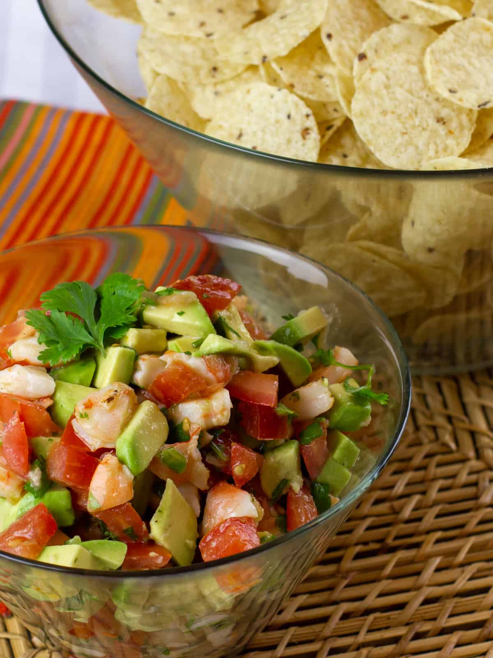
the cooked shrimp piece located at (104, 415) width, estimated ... 0.9 inches
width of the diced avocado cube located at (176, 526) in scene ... 0.6 inches
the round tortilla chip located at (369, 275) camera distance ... 20.3 inches
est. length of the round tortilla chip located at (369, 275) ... 2.2 inches
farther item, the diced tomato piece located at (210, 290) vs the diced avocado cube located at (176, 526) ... the diced tomato piece
